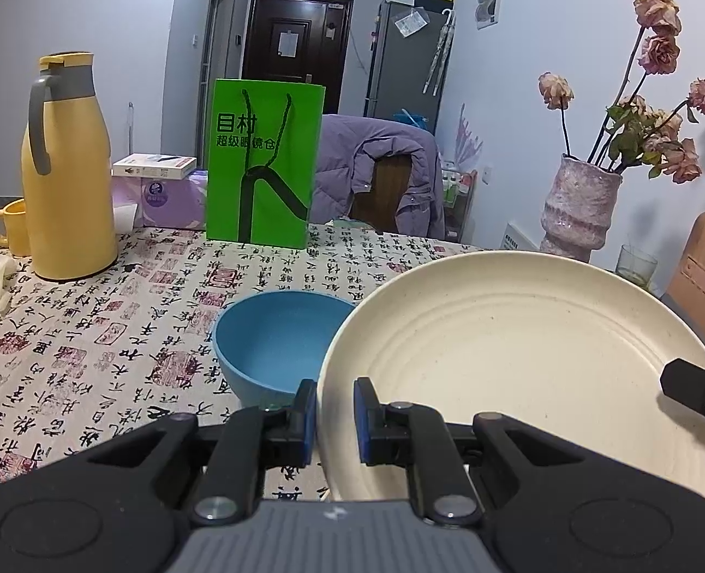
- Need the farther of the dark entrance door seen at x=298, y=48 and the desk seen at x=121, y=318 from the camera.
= dark entrance door
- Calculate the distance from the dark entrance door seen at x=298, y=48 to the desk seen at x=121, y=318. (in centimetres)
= 486
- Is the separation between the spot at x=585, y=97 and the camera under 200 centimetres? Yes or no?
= yes
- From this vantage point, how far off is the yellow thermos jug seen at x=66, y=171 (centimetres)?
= 42
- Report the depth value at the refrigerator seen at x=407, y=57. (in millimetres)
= 2821
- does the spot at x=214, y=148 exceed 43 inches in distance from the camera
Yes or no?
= no
